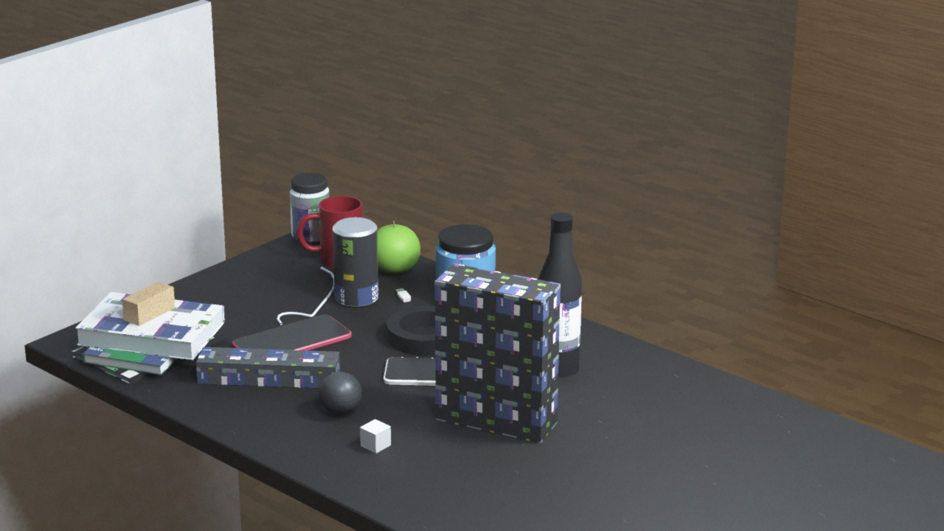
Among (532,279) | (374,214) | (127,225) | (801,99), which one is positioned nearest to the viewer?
(532,279)

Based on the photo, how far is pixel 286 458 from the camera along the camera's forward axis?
2.452m

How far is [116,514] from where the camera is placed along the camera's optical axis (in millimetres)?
3355

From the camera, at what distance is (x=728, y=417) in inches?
100.45

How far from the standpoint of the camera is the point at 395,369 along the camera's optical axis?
2652 mm

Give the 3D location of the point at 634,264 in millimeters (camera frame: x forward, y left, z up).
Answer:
(4723, -403, 3)

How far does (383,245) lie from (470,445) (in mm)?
521

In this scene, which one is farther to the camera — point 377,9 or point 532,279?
point 377,9

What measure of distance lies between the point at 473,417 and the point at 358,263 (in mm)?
397

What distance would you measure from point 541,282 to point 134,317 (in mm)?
608

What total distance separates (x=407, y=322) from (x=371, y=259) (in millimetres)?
115

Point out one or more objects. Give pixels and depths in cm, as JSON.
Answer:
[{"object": "box", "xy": [265, 367], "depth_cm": 261.2}, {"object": "USB stick", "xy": [403, 295], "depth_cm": 286.6}]

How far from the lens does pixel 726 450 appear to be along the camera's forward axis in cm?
247.3

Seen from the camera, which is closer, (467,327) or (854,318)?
(467,327)

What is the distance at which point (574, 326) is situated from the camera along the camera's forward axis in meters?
2.624

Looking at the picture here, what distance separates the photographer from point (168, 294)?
2.707 meters

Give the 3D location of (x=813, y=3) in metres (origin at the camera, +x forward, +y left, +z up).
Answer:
(4.280, -0.766, 0.589)

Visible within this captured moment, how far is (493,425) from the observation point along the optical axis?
2.507 meters
